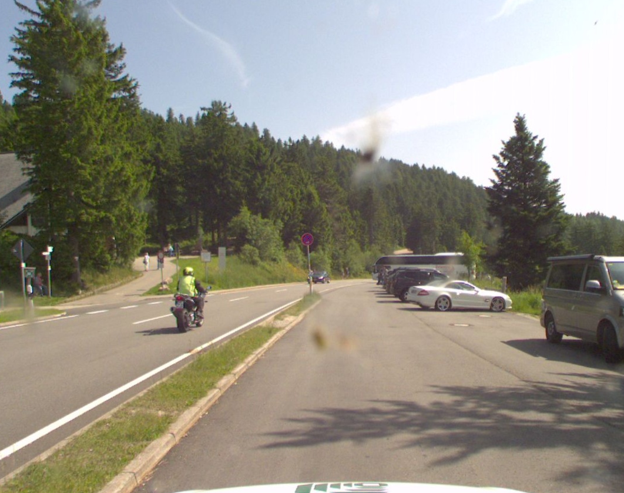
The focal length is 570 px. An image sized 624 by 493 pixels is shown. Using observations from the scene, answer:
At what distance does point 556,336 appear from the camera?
12.8 metres

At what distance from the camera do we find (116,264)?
152 ft

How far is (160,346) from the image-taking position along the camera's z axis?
11757mm

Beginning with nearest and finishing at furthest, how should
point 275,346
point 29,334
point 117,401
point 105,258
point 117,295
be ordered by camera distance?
1. point 117,401
2. point 275,346
3. point 29,334
4. point 117,295
5. point 105,258

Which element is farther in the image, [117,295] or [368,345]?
[117,295]

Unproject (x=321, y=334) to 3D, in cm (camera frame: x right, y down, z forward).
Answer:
(26, 218, 1407)

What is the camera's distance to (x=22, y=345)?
12290 millimetres

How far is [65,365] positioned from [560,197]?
32.5 metres

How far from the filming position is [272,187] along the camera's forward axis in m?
80.4

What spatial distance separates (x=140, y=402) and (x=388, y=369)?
4.08 meters

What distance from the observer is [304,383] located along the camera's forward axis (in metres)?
7.78

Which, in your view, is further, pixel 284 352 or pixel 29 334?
pixel 29 334

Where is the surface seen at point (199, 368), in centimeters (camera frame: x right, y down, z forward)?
(-157, 170, 802)

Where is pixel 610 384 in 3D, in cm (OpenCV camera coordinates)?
(415, 189, 767)

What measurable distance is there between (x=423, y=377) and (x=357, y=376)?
0.95 metres

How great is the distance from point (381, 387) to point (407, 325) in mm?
9403

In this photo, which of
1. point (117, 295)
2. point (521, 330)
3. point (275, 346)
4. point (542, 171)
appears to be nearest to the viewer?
point (275, 346)

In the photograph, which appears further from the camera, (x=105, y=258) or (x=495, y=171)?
(x=105, y=258)

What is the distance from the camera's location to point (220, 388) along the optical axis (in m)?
7.21

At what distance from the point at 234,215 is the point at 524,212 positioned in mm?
50006

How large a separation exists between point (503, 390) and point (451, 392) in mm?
668

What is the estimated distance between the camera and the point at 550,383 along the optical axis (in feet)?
24.6

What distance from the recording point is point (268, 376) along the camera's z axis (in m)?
8.29
